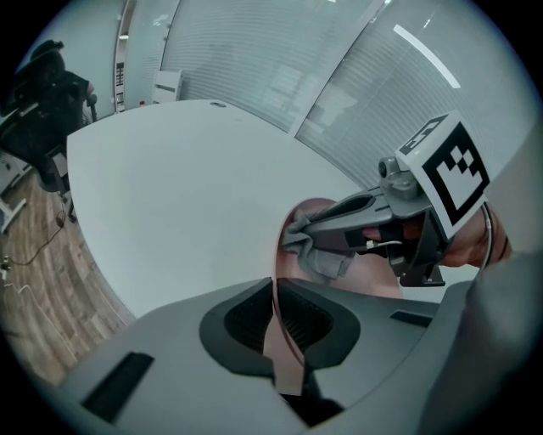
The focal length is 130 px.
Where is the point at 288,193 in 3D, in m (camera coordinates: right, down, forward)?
(0.029, -0.042, 0.223)

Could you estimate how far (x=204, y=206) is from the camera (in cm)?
13.9

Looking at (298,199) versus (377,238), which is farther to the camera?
(298,199)

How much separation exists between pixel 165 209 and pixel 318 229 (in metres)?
0.17

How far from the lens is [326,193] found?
0.29 meters

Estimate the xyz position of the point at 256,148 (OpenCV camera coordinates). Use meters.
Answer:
(-0.037, -0.159, 0.275)

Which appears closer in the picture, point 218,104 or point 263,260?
point 263,260

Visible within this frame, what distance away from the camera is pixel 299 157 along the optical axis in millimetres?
344

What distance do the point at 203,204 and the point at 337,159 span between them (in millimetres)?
513

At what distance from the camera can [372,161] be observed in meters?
0.40

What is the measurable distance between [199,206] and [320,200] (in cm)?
16.1

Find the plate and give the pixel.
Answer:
[287,352]

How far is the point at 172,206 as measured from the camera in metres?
0.12

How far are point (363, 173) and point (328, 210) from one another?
444 millimetres

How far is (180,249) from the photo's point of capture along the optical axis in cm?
10.2

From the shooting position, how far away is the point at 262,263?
0.13 meters

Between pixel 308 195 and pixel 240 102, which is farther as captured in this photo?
pixel 240 102

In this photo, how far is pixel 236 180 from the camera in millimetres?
186
